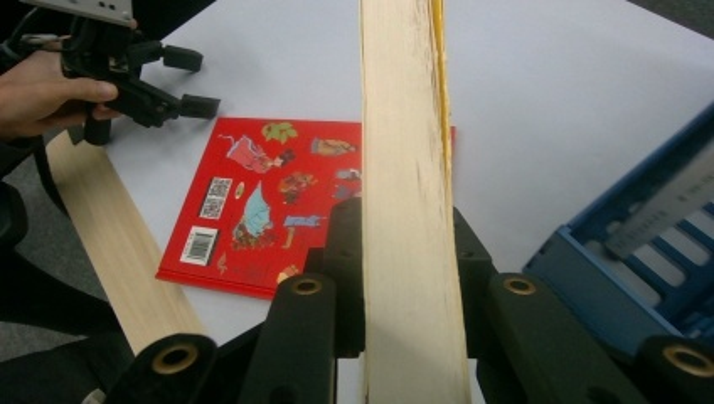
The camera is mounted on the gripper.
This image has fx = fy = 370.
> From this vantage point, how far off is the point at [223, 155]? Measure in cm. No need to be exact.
36 cm.
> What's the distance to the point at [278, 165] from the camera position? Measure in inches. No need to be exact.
14 in.
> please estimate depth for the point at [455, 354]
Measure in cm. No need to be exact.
6 cm.
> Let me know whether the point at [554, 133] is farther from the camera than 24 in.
No.
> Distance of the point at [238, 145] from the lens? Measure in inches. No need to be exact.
14 in.
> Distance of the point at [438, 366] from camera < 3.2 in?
Yes.
